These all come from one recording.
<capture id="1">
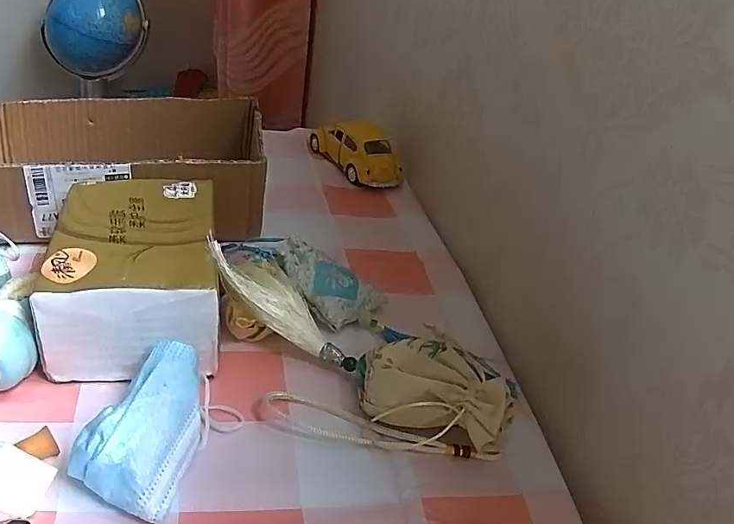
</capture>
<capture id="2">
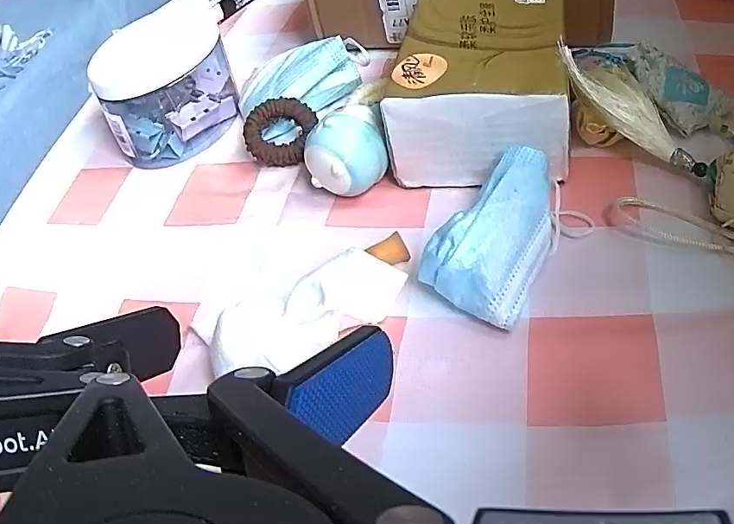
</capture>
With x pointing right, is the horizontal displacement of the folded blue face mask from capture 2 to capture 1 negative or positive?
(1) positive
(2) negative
(2)
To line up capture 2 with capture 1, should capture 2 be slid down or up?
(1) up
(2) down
(2)
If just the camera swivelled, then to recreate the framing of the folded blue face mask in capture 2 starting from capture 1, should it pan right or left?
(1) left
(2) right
(1)
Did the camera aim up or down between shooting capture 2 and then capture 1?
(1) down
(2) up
(2)
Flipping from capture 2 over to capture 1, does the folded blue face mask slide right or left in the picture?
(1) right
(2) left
(2)
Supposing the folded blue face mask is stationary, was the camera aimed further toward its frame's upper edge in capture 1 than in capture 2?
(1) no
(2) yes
(2)
